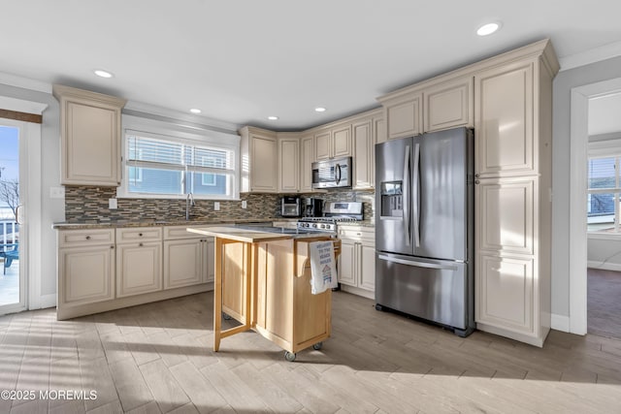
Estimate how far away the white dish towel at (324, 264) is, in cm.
211.1
